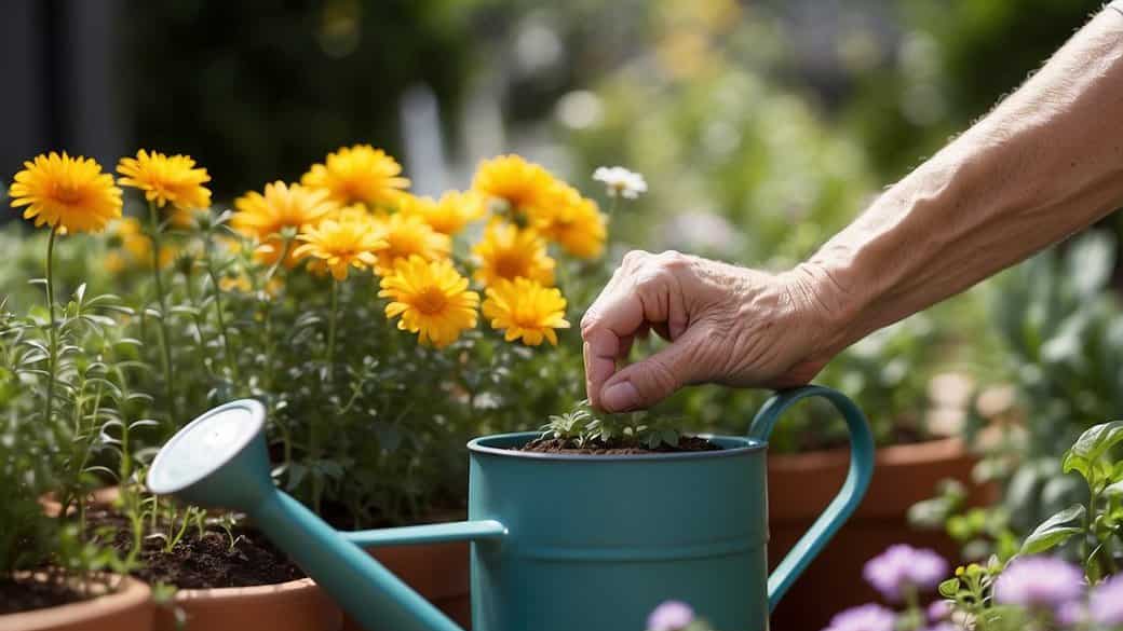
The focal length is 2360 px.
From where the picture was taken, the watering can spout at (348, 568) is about 1.25m away.
